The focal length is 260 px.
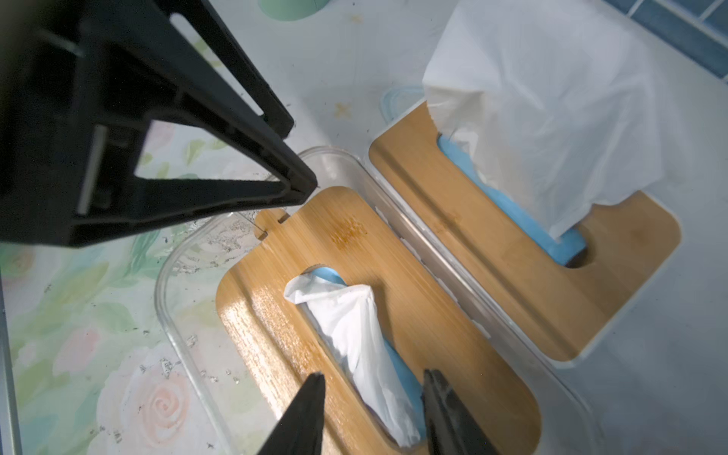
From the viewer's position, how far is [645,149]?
118mm

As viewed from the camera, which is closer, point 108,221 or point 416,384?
point 108,221

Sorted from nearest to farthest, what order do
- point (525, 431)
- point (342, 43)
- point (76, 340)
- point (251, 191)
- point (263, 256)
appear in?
point (251, 191) < point (525, 431) < point (263, 256) < point (76, 340) < point (342, 43)

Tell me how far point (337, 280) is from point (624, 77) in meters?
0.162

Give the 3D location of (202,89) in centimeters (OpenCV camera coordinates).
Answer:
(-4.2, -3.5, 6.6)

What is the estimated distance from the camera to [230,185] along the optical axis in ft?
0.325

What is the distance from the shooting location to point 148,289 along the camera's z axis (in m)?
0.238

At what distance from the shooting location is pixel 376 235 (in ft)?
0.515

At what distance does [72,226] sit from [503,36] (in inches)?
6.43

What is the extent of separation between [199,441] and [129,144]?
8.87 inches

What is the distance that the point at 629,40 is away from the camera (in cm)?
10.9

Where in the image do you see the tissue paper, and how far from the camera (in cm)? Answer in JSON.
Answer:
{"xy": [345, 327], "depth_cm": 13.9}

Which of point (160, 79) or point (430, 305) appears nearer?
point (160, 79)

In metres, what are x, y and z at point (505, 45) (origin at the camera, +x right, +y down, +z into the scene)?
(0.060, -0.077, 0.111)

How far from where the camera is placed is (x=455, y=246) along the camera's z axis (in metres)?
0.157

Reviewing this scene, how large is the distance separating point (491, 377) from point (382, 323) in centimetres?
6.0

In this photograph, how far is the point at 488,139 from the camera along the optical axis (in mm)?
127

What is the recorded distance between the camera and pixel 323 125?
282mm
